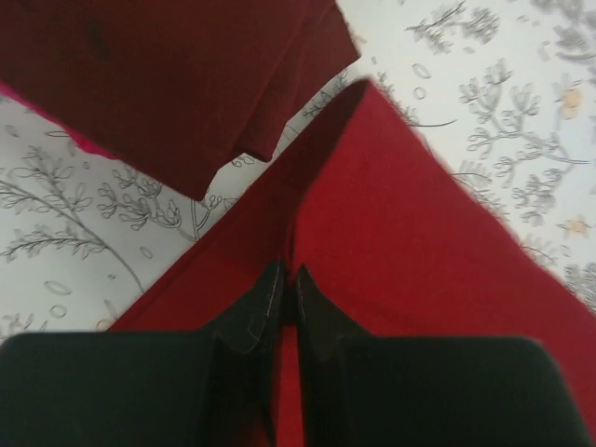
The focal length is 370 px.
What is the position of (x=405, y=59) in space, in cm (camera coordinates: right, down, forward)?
(6.0, -8.8, 19.1)

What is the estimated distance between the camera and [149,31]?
0.320 feet

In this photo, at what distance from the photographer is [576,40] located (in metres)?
0.212

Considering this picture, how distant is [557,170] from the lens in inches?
8.71

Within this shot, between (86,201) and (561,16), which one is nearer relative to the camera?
(86,201)

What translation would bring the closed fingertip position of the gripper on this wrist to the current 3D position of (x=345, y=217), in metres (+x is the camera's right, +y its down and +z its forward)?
(0.031, -0.023, 0.046)

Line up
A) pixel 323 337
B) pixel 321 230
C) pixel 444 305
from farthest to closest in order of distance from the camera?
pixel 444 305 > pixel 321 230 > pixel 323 337

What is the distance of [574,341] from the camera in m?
0.237

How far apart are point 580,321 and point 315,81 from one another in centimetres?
23.5

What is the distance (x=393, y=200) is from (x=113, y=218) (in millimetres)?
143

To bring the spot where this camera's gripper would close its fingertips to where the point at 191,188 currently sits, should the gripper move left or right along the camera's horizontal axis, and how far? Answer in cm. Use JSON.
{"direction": "left", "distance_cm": 3.1}

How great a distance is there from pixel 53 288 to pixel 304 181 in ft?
0.427

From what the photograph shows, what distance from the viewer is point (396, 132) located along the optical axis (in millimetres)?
193

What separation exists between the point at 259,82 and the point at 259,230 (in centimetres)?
9.0

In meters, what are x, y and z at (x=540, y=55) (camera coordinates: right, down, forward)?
(0.144, -0.099, 0.208)

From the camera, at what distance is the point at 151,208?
0.568ft

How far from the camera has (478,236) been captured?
0.215 metres

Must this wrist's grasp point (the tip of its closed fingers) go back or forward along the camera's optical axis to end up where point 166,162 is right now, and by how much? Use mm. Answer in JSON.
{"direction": "back", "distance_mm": 36}

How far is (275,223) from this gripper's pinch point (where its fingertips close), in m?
0.044

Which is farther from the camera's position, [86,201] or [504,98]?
[504,98]

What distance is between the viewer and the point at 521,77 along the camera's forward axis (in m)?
0.207

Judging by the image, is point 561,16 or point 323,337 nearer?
point 323,337

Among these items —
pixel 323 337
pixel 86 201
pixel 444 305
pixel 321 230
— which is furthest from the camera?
pixel 444 305

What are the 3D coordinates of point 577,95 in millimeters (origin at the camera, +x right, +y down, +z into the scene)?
(173, -79, 217)

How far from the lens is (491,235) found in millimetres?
217

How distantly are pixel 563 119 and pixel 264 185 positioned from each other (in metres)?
0.186

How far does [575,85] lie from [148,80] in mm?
243
